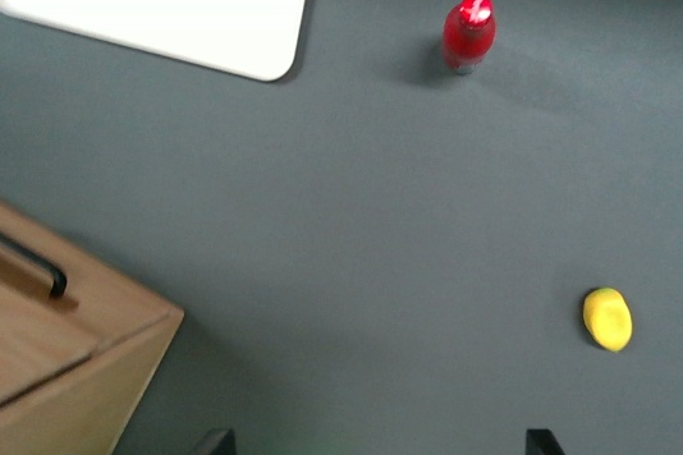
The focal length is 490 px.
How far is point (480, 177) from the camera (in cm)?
62.8
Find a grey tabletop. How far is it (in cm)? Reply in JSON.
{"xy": [413, 256], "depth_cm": 65.5}
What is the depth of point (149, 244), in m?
0.666
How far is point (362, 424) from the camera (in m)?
0.716
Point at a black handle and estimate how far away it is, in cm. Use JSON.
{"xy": [36, 258], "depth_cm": 53.2}
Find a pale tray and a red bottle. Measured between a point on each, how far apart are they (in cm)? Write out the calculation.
Pale tray: pixel (183, 14), depth ≈ 59.6 cm
Red bottle: pixel (467, 32), depth ≈ 44.6 cm
Difference in the image plane ≈ 34.1 cm
Depth difference = 59.6 − 44.6 = 15.0 cm
Straight-line distance = √(difference in the image plane² + depth difference²) = √(34.1² + 15.0²) = 37.3 cm
